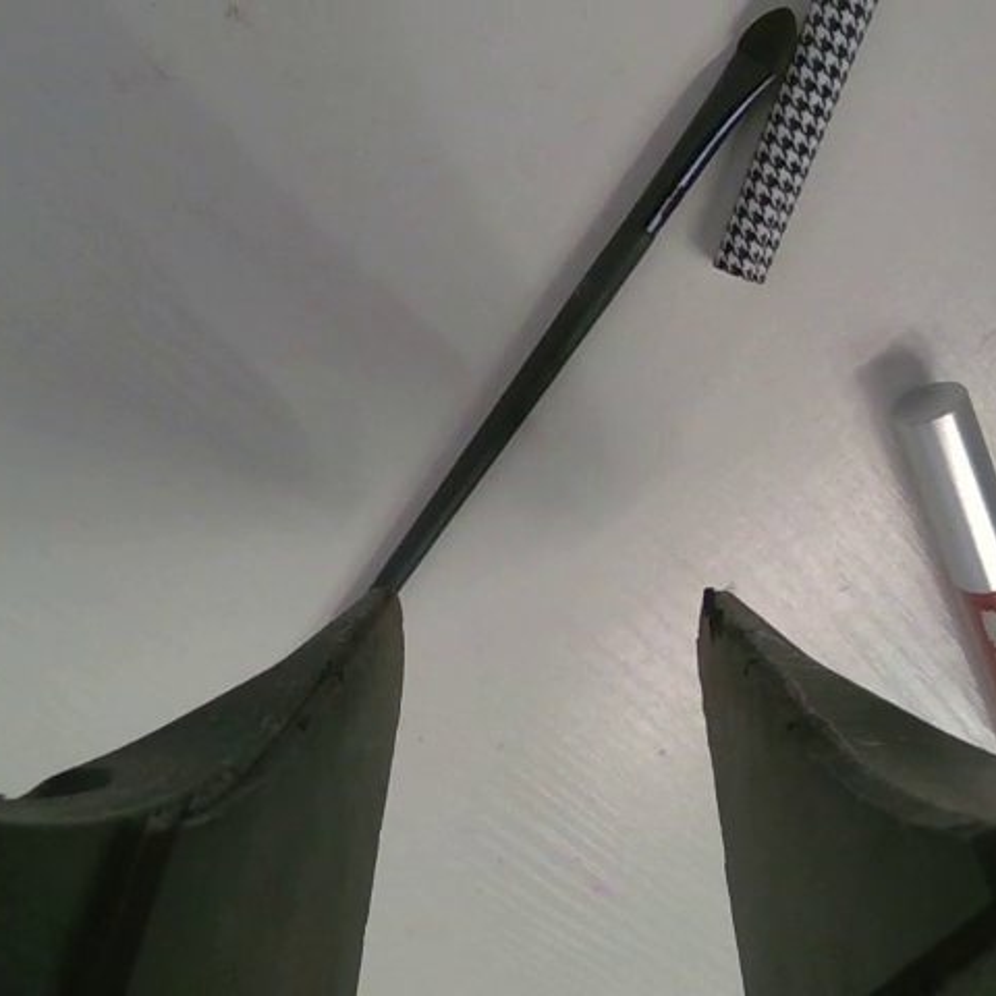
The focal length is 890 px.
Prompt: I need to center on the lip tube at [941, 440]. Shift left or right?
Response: It's right for the lip tube at [941, 440].

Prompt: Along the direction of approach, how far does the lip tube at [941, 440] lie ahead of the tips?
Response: Estimated 1.0 in.

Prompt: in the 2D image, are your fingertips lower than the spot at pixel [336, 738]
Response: No.

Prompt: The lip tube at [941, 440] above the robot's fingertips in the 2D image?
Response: Yes.

